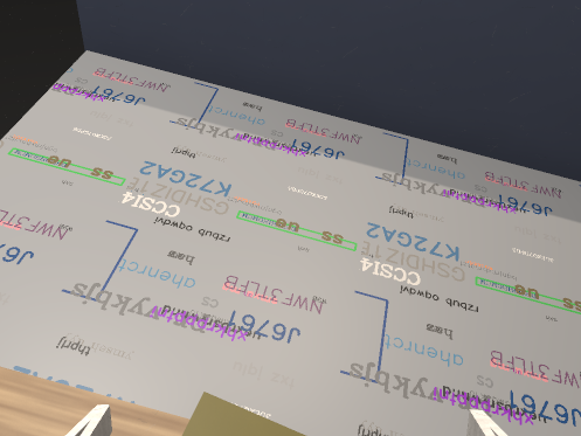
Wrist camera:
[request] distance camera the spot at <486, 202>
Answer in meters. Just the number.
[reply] 0.491
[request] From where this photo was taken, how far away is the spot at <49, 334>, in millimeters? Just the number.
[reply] 337
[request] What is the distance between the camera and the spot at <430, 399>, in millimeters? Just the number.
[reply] 349
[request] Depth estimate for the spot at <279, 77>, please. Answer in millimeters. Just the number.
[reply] 543
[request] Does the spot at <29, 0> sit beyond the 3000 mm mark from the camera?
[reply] No.
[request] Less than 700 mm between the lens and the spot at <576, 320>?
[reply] Yes.
